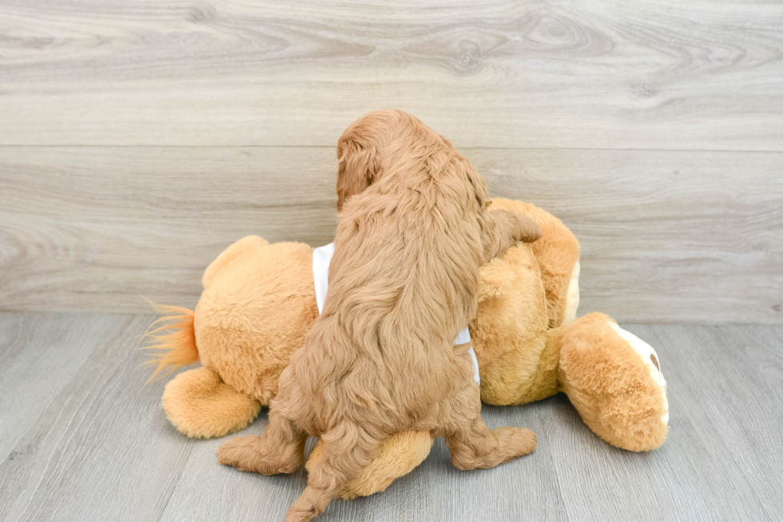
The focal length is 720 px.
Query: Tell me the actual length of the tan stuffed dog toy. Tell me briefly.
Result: Around 43.0 centimeters, longest side.
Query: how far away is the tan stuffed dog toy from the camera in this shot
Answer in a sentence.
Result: The camera is 60.3 centimeters from the tan stuffed dog toy.
